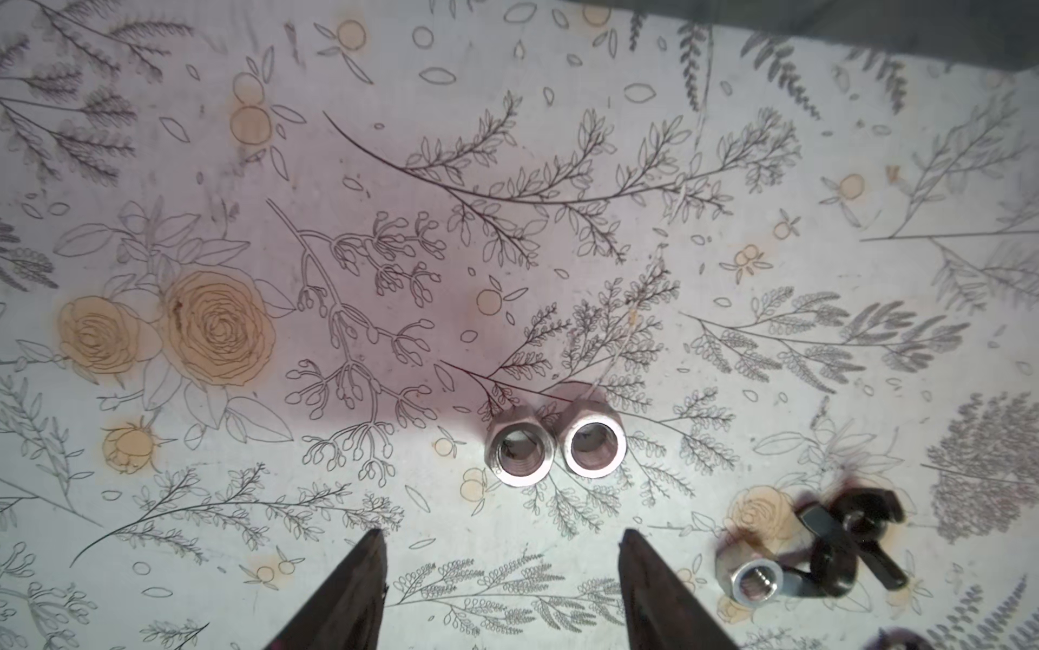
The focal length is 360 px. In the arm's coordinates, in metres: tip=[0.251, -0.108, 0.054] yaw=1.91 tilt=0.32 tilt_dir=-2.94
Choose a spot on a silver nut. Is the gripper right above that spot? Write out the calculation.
Silver nut: at (521, 445)
Where the gripper would land: (496, 477)
Error right in the picture ≈ 0.009 m
Error up in the picture ≈ 0.008 m
Picture right, in the arm's axes = (cos(yaw), sin(yaw)) = (cos(1.91), sin(1.91)) = (-0.333, 0.943)
Picture up, in the arm's axes = (-sin(yaw), cos(yaw)) = (-0.943, -0.333)
Move = error right × picture right + error up × picture up = 0.009 × (-0.333, 0.943) + 0.008 × (-0.943, -0.333) = (-0.011, 0.006) m
New position = tip + move = (0.251, -0.108) + (-0.011, 0.006) = (0.240, -0.102) m
Length of the move = √((-0.011)² + 0.006²) = 0.013 m
Lined up (within 0.02 m)? 0.013 < 0.02, so yes
